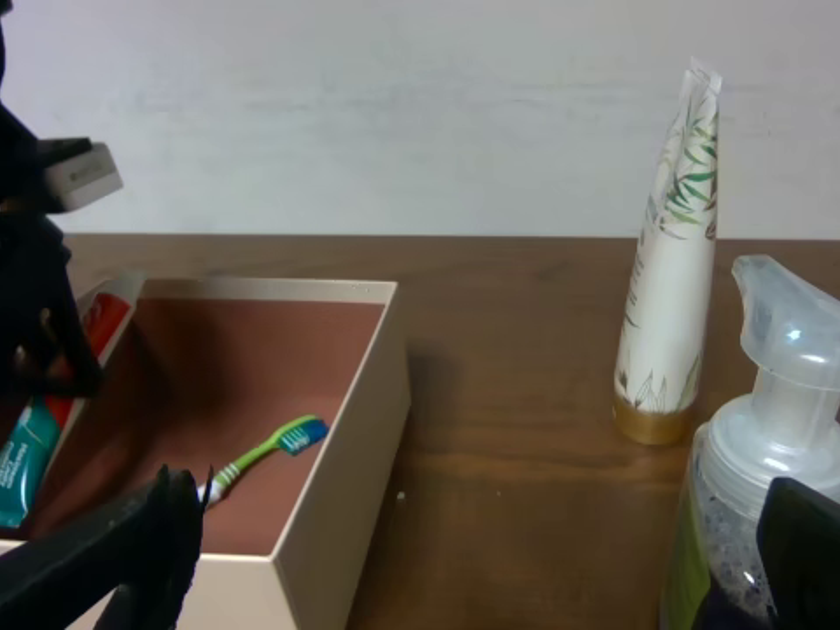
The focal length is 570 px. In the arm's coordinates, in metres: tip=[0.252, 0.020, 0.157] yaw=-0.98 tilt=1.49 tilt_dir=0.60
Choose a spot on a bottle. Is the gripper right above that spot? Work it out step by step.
Bottle: pixel (772, 436)
Spot straight below the gripper: below the image
Offset right in the image ≈ 0.081 m
Offset up in the image ≈ 0.059 m
Image right, in the arm's axes = (cos(yaw), sin(yaw)) = (cos(-0.98), sin(-0.98)) = (0.557, -0.830)
Image up, in the arm's axes = (-sin(yaw), cos(yaw)) = (0.830, 0.557)
Move = offset right · image right + offset up · image up = 0.081 · (0.557, -0.830) + 0.059 · (0.830, 0.557) = (0.094, -0.034) m
Goal = tip + move = (0.252, 0.020) + (0.094, -0.034) = (0.346, -0.014) m
Length of the move = √(0.094² + (-0.034)²) = 0.100 m
Lined up (within 0.02 m)? 0.100 ≥ 0.02, so no
